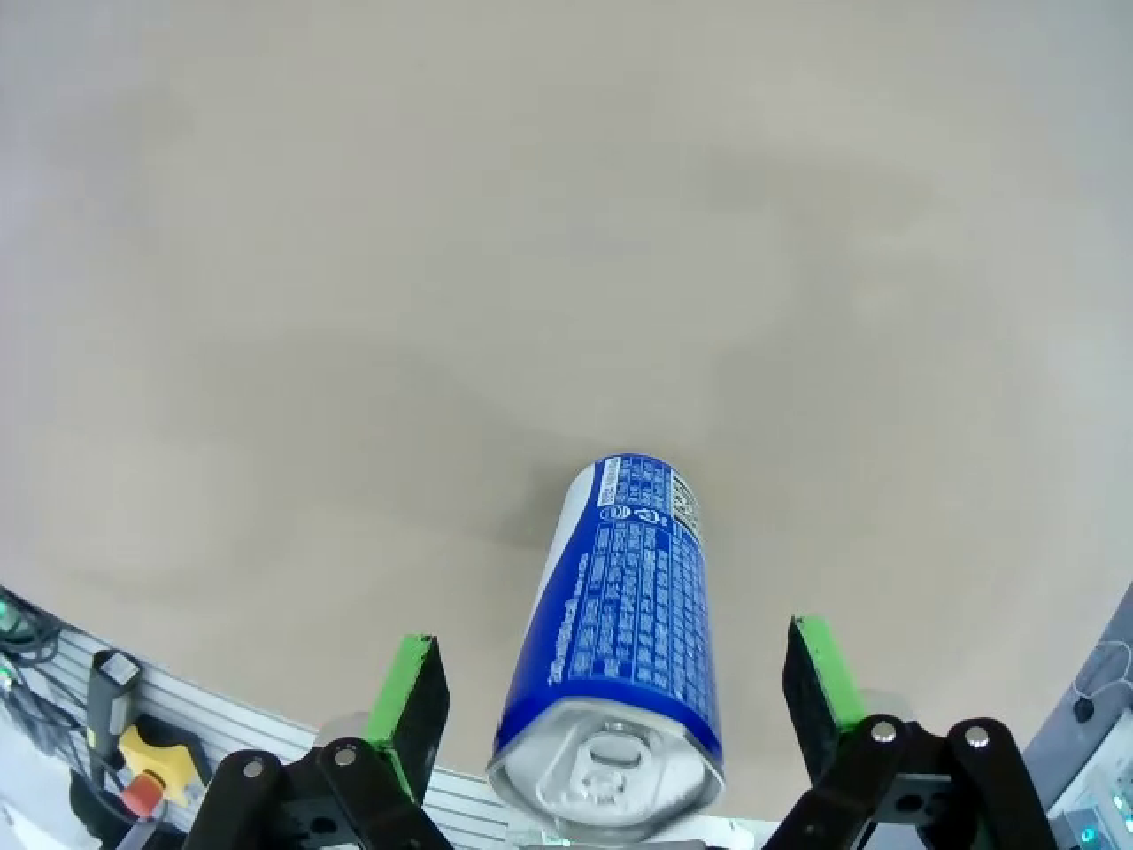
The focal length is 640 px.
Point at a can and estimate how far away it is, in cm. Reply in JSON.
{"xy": [608, 751], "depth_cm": 12.3}
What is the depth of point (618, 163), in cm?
20.8
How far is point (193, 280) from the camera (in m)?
0.24
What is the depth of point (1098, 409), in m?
0.21
